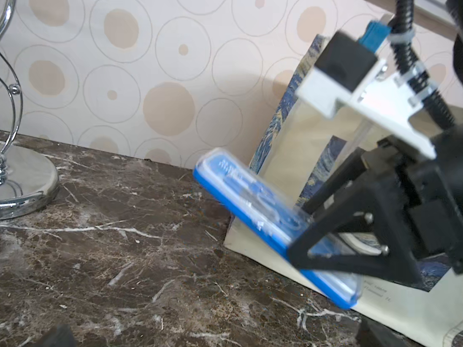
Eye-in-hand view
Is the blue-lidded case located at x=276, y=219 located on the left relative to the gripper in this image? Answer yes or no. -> no
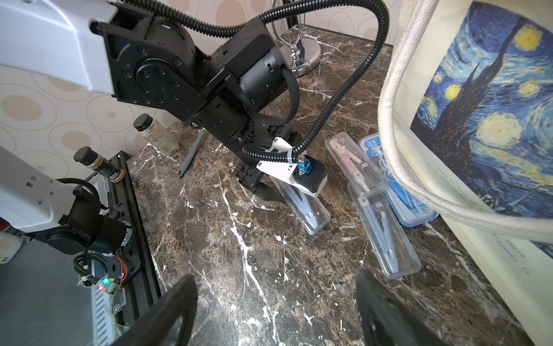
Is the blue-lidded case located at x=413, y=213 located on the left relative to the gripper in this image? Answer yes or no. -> no
